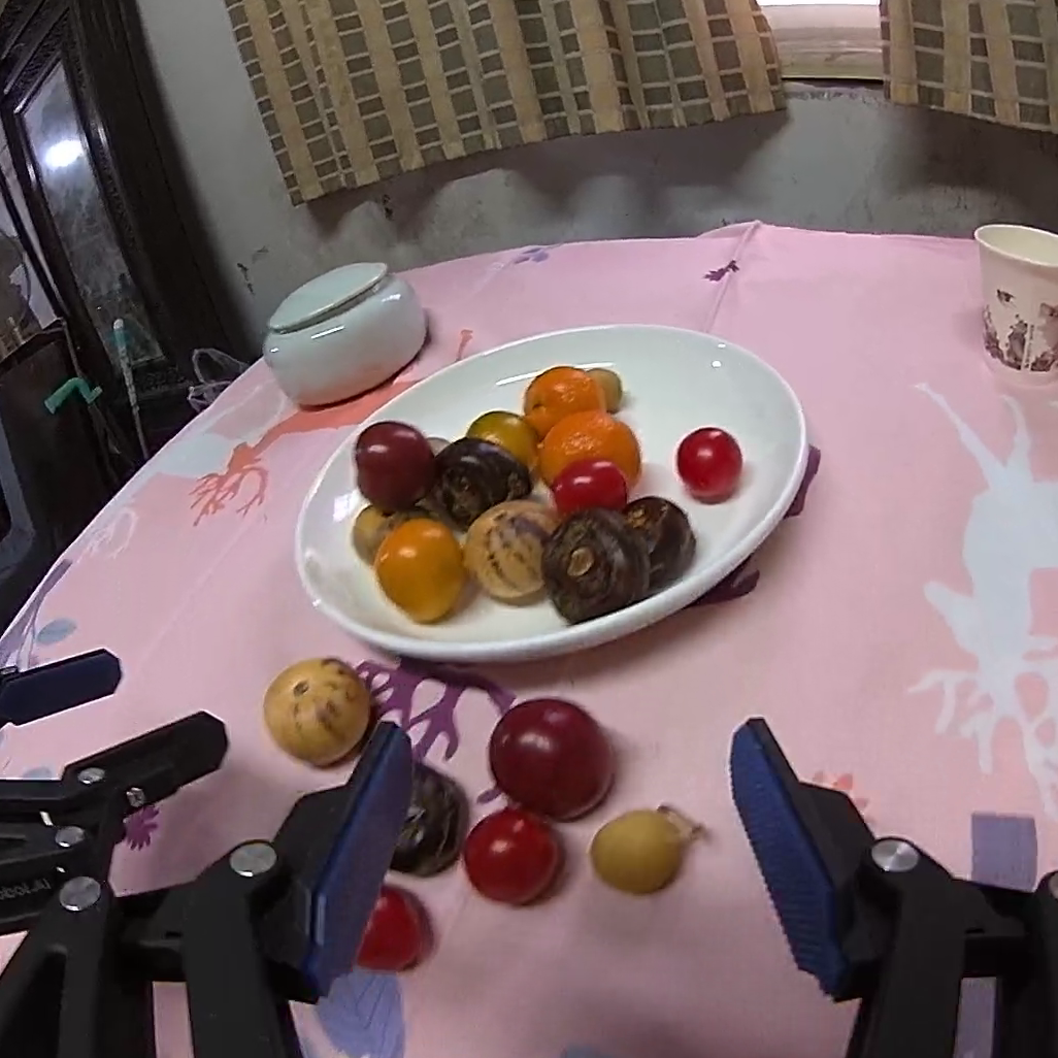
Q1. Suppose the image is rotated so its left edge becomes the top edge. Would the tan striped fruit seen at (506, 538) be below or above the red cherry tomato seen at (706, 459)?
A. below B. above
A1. B

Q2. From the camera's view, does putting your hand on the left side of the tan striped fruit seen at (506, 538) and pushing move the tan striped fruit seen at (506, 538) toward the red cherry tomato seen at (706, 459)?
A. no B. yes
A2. B

